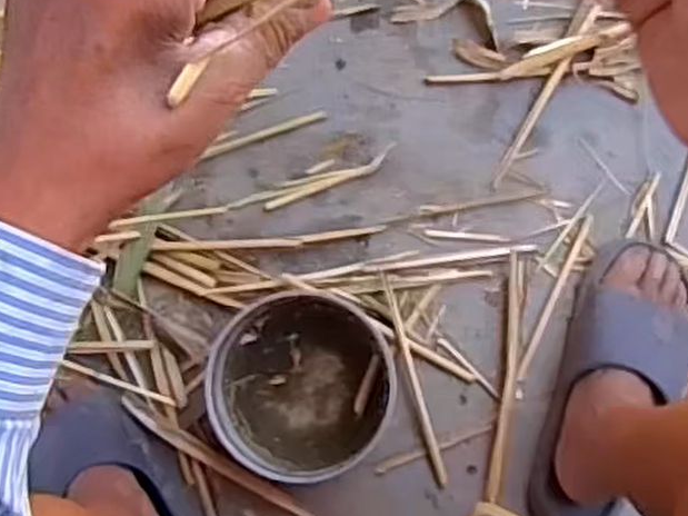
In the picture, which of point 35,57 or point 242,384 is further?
point 242,384

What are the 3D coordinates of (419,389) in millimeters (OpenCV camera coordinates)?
(71, 123, 808)

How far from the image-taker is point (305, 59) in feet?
2.743

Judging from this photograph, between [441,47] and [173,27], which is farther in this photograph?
[441,47]

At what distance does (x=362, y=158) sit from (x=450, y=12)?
0.164 meters

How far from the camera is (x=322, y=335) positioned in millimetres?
807

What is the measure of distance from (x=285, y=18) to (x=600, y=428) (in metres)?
0.503

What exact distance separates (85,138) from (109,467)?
54.8 cm

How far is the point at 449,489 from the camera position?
2.632 ft

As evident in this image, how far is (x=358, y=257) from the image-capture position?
0.830m

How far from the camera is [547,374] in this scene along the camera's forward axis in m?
0.807

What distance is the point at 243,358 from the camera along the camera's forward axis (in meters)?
0.800

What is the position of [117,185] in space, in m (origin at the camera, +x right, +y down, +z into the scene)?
(-0.072, -0.023, 0.280)

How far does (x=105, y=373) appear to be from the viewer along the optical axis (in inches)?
32.14

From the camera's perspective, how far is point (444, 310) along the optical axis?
32.19 inches

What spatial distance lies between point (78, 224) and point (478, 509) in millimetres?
591

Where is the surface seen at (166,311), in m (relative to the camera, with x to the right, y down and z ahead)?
(-0.169, 0.051, 0.829)

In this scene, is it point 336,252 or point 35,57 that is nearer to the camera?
point 35,57

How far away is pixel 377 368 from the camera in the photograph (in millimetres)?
788

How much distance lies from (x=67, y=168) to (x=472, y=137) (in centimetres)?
60.7

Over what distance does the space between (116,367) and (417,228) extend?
1.026ft
